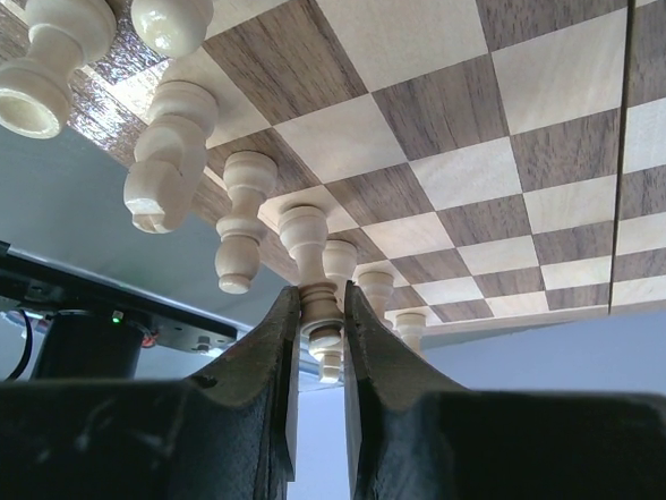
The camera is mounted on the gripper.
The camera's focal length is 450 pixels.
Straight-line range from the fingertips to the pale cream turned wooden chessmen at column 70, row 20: 4.0 in.
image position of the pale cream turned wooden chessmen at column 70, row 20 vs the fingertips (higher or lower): Higher.
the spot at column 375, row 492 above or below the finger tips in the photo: Below.
